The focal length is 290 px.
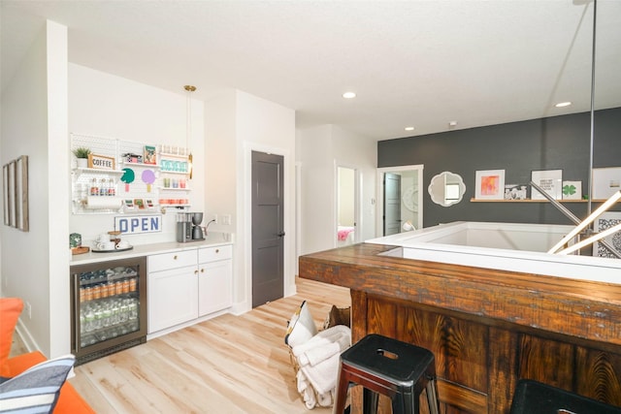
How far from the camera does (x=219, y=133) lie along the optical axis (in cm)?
361

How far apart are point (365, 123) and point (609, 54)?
2.92 metres

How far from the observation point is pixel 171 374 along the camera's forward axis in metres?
2.22

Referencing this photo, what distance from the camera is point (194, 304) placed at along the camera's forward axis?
3.07 metres

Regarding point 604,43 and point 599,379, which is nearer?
point 599,379

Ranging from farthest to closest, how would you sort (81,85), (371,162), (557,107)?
1. (371,162)
2. (557,107)
3. (81,85)

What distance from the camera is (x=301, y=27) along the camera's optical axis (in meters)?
2.20

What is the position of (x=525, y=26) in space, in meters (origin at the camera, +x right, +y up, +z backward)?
(1.64, 1.37, -2.18)

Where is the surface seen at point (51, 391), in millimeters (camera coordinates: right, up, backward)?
(-672, -479, -744)

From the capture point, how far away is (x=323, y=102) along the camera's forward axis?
3.84 metres

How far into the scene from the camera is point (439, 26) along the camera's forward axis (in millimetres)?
2193

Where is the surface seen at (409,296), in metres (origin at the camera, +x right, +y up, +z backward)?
(0.38, -0.34, -1.09)

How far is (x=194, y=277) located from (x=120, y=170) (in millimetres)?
1388

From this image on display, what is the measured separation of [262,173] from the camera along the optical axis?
3.70 metres

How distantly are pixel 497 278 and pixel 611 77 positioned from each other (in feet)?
11.9

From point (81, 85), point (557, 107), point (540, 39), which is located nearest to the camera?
point (540, 39)

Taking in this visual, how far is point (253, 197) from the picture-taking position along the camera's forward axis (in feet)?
11.8

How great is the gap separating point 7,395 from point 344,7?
95.9 inches

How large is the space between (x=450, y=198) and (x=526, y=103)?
199 cm

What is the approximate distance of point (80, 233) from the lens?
2836mm

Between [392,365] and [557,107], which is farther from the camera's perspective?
[557,107]

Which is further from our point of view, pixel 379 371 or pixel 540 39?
pixel 540 39

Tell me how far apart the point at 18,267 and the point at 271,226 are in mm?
2687
